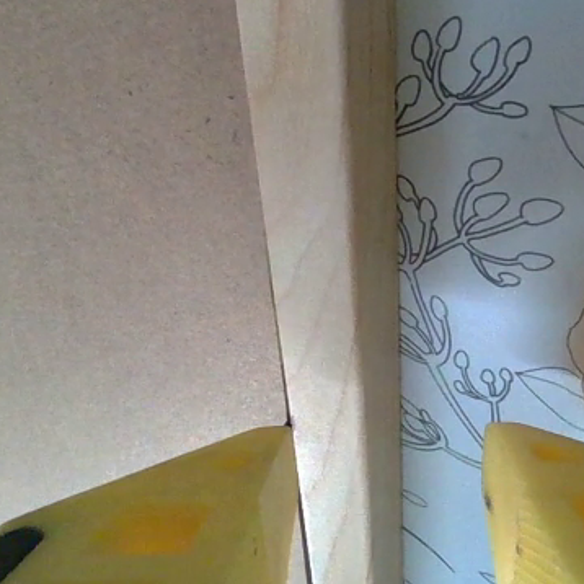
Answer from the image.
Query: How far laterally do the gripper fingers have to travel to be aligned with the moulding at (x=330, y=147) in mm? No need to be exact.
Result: left by 8 mm
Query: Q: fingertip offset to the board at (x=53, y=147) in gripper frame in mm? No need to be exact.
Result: left by 66 mm, then up by 30 mm, then forward by 50 mm
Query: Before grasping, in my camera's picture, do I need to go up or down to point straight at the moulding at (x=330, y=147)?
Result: up
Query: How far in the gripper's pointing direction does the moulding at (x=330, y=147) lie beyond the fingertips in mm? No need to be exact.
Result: roughly 11 mm
